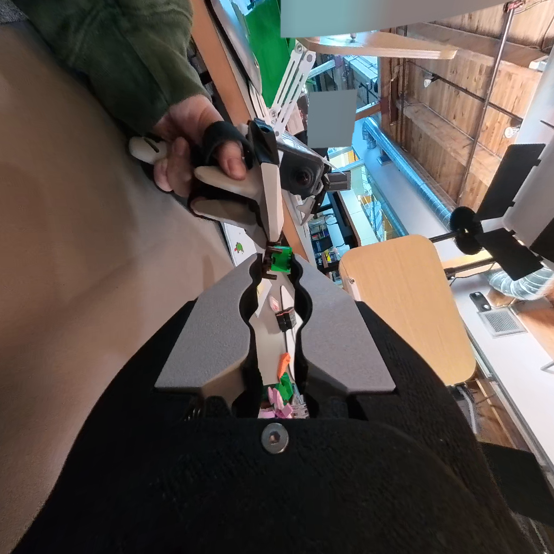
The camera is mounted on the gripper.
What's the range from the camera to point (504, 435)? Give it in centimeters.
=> about 308.4 cm
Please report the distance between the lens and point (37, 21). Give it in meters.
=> about 0.143 m
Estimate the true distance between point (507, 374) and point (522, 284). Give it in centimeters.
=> about 136.4 cm
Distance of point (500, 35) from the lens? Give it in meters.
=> about 2.820 m
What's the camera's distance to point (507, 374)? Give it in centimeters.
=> about 300.8 cm
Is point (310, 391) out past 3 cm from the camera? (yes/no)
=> yes
